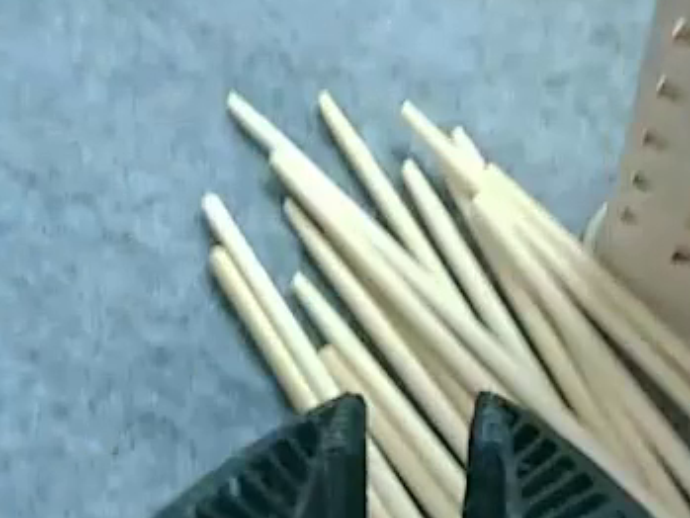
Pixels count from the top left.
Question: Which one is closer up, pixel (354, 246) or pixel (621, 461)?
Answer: pixel (621, 461)

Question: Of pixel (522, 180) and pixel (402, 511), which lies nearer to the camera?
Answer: pixel (402, 511)

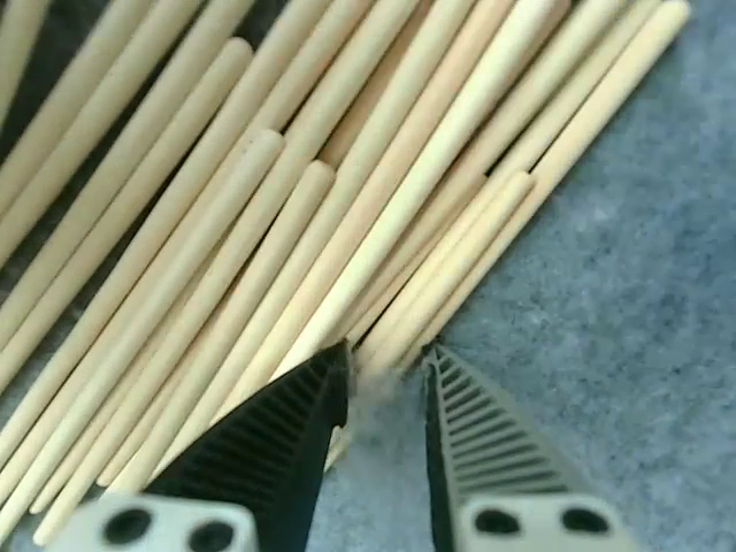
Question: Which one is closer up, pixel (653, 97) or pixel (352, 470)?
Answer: pixel (653, 97)

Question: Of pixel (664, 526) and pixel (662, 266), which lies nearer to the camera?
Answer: pixel (662, 266)

